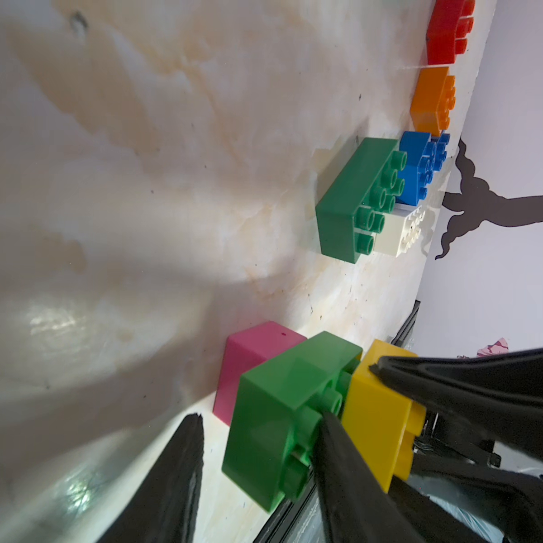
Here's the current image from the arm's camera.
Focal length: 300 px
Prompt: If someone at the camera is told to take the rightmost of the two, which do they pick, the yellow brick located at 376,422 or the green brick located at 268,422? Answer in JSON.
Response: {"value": "the yellow brick"}

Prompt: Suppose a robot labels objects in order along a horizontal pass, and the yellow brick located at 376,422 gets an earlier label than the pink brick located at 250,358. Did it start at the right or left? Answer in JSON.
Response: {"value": "right"}

